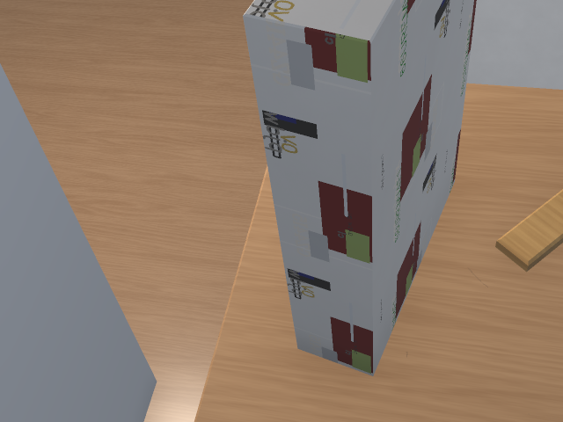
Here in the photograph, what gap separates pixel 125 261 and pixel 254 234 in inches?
39.72

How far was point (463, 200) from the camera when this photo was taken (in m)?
0.62

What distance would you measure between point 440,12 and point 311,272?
0.532 ft

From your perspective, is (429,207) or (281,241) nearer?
(281,241)

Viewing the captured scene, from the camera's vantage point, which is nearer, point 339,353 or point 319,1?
point 319,1

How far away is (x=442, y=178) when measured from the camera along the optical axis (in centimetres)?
56.5

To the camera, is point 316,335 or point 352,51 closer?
point 352,51

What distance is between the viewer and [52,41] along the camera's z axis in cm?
203.8

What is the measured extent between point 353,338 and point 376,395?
0.05 m

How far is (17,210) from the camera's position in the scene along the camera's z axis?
884 millimetres

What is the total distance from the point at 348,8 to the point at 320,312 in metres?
0.23

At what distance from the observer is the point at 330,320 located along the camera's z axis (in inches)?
19.55

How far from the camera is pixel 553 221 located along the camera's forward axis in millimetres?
583

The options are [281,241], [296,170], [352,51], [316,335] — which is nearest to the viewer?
[352,51]

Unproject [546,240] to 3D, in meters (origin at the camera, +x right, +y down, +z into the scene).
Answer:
(0.194, 0.022, 0.573)

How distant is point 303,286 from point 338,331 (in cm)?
4.7

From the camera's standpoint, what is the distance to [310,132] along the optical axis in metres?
0.36

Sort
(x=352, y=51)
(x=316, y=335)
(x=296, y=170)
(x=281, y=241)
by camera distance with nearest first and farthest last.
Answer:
(x=352, y=51) < (x=296, y=170) < (x=281, y=241) < (x=316, y=335)

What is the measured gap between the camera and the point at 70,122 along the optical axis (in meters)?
1.84

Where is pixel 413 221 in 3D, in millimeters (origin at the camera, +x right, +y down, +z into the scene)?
(85, 7, 504)

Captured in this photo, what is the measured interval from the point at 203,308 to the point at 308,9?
1212 mm

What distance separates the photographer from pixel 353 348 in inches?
20.19

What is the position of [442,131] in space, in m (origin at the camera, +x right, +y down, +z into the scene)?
(0.104, -0.052, 0.509)
